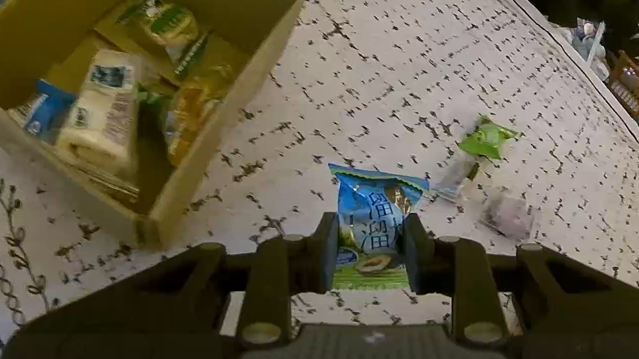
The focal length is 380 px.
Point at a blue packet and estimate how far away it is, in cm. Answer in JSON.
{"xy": [375, 202], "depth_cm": 13.7}
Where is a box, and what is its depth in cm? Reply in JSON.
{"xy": [64, 39], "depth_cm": 20.0}
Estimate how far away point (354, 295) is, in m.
0.236
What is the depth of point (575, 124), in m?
0.476
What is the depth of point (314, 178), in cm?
27.7
